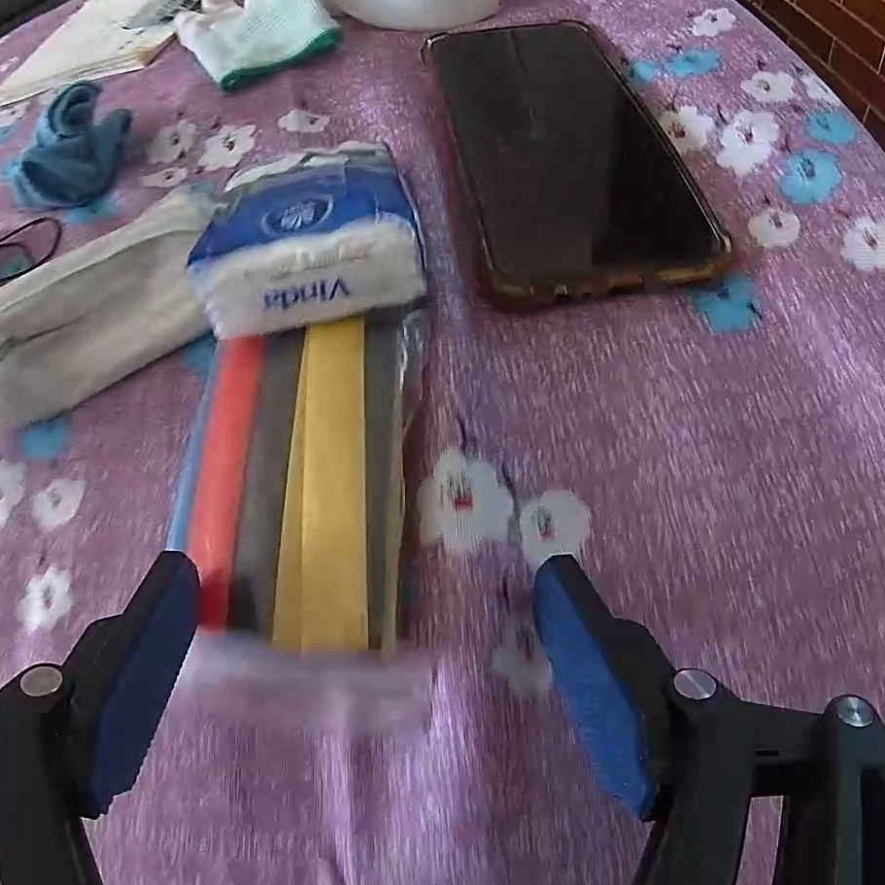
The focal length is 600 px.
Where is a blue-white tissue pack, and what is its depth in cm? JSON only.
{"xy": [317, 240], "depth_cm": 13.3}
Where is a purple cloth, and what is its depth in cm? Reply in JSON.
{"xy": [798, 468], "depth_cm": 12.0}
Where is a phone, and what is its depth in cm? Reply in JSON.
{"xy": [581, 196], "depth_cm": 16.8}
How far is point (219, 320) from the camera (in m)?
0.140
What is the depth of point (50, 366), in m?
0.169
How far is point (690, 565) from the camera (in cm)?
11.6
